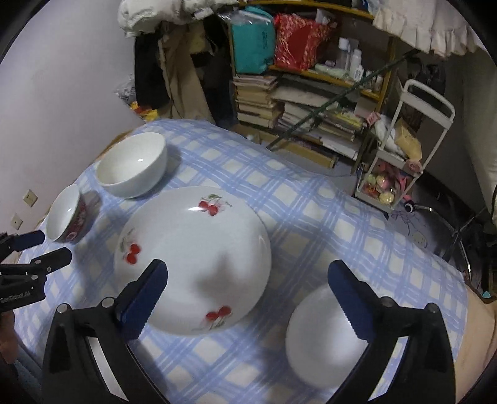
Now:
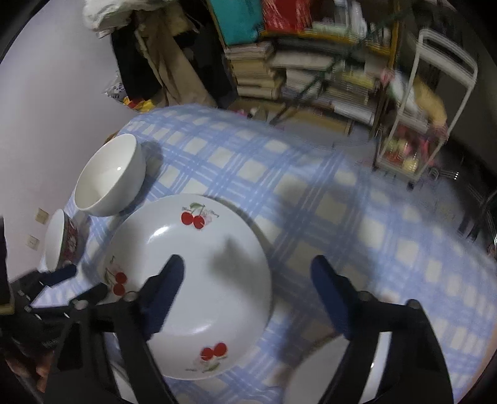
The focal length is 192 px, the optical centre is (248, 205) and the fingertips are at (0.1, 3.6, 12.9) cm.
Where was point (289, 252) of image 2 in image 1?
[282, 238]
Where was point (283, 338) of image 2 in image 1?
[278, 301]
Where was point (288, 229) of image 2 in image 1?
[282, 222]
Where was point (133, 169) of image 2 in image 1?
[159, 163]
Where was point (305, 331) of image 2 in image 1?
[294, 296]
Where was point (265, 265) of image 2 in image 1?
[267, 244]
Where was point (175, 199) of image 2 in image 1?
[196, 190]
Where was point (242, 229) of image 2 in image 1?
[251, 216]
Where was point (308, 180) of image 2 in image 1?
[299, 190]
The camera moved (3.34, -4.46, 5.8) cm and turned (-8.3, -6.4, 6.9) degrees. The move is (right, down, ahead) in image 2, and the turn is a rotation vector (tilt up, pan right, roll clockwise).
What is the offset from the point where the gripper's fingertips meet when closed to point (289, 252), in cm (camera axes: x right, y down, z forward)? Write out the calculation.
Same point in image 1: (282, 238)
Lens distortion: small
Corrected for the turn = (282, 238) rotated by (8.3, 6.4, -6.9) degrees = (306, 205)
Shift in y = 205 − 252 = -47 px
Pixels from centre = 205 − 205 = 0 px
Depth = (focal length × move down − pixels from centre × move ahead) ÷ shift = (192 × (-4.46) − 0 × 5.8) ÷ (-47) = (-856.32 − 0) ÷ (-47) = -856.32 ÷ (-47) = 18.2 cm
Right of the camera ≈ 4.1 cm
Down from the camera ≈ 4.6 cm
From the fingertips = (right, down, depth) − fingertips = (4.1, 4.6, 18.2) − (0.1, 3.6, 12.9) = (4.0, 1.0, 5.3) cm
Would the fingertips close on that exact spot? no
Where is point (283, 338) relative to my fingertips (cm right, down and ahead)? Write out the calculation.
Same point in image 1: (278, 301)
Lens distortion: too large to triangulate
Depth ≈ 13.9 cm
Right of the camera ≈ 3.1 cm
Down from the camera ≈ 11.8 cm
From the fingertips = (right, down, depth) − fingertips = (3.1, 11.8, 13.9) − (0.1, 3.6, 12.9) = (3.0, 8.2, 1.0) cm
Would the fingertips close on that exact spot? no
